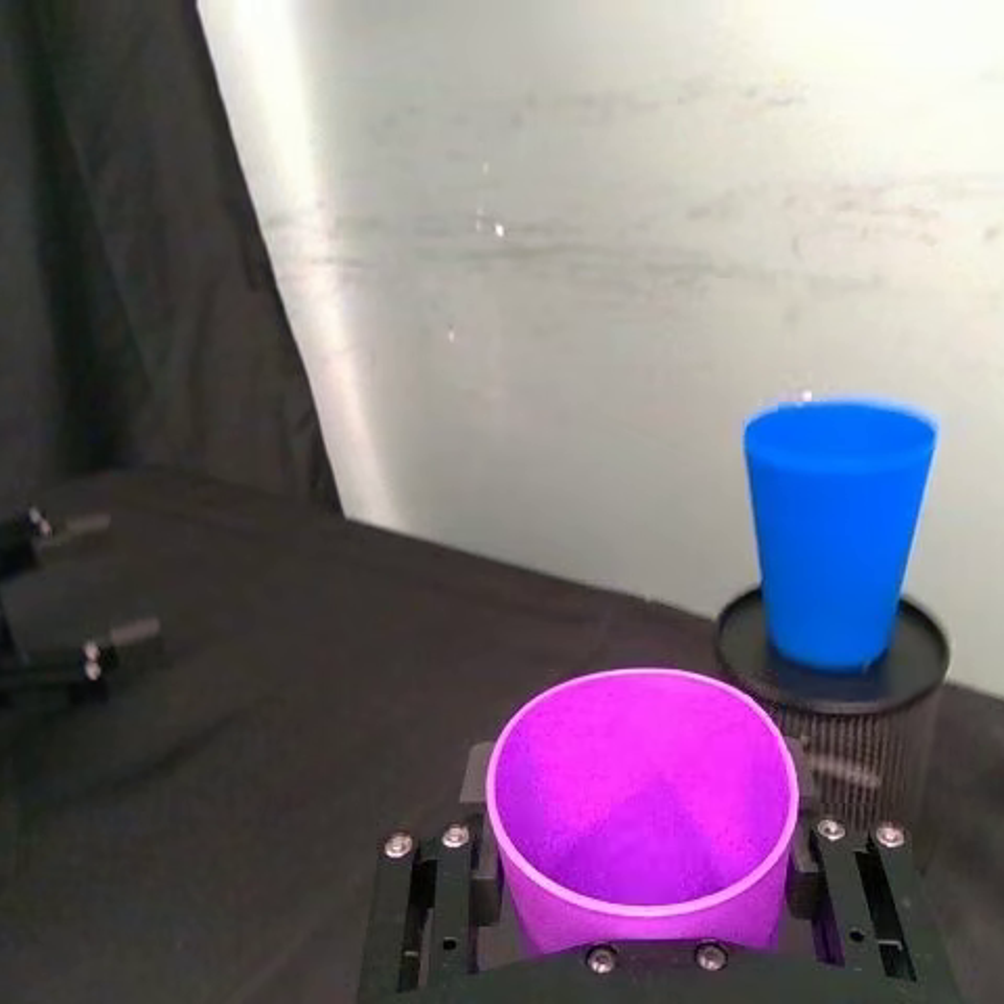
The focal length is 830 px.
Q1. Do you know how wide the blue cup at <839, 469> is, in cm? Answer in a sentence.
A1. The breadth of the blue cup at <839, 469> is about 5.2 cm.

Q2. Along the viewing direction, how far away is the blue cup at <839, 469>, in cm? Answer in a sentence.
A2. The estimated depth of the blue cup at <839, 469> from the camera is 25.2 cm.

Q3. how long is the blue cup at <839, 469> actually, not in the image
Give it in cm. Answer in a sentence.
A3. The overall length of the blue cup at <839, 469> works out to 9.6 cm.

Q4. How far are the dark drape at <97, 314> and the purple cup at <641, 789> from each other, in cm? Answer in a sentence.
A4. The segment joining the dark drape at <97, 314> and the purple cup at <641, 789> has a length of 85.0 cm.

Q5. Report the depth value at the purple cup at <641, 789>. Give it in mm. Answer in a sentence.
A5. The depth of the purple cup at <641, 789> is 163 mm.

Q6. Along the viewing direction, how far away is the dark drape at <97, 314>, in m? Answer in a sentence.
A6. The dark drape at <97, 314> lies at roughly 0.813 m from the camera.

